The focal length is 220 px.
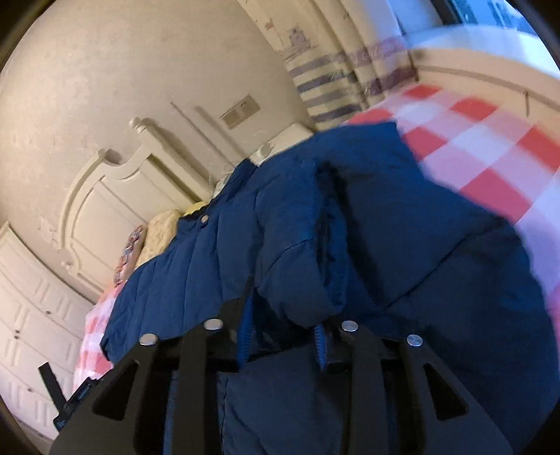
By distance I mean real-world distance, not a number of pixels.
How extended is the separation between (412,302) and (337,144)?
15.9cm

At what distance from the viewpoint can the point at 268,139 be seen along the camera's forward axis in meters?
0.96

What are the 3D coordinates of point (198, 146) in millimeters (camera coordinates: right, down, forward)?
(-396, -406, 927)

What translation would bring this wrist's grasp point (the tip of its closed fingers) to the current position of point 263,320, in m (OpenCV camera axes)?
(-0.011, 0.013, -0.018)

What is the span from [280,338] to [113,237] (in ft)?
4.83

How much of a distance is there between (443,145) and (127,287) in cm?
46.4

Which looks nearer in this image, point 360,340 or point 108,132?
point 360,340

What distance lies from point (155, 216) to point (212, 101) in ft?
2.19

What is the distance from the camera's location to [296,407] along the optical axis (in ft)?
0.28

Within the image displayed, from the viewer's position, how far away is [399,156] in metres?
0.14

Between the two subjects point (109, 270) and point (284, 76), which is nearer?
point (284, 76)

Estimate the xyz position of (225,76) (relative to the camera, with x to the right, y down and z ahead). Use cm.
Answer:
(-24.6, -68.1, 74.6)

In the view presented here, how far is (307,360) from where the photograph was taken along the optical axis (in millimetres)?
104

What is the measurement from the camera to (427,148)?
170 millimetres

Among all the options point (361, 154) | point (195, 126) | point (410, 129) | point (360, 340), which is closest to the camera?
point (360, 340)

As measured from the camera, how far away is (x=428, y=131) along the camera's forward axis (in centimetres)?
18.0

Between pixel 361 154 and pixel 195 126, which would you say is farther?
pixel 195 126

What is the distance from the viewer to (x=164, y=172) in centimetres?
93.6

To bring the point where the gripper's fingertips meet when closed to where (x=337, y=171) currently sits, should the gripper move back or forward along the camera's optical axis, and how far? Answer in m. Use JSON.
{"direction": "forward", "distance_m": 0.033}

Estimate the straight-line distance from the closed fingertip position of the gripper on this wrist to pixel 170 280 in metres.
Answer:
0.15

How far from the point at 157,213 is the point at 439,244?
4.064 ft

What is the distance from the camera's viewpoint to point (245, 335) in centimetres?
7.9

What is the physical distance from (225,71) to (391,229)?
0.98 m

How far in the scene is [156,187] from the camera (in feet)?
3.16

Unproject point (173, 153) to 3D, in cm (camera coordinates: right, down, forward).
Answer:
(-50.8, -36.6, 88.2)

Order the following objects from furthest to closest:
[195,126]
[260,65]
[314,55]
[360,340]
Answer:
[195,126] > [260,65] > [314,55] > [360,340]

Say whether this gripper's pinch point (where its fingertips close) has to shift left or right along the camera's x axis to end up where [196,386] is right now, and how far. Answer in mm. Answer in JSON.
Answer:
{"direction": "left", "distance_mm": 26}
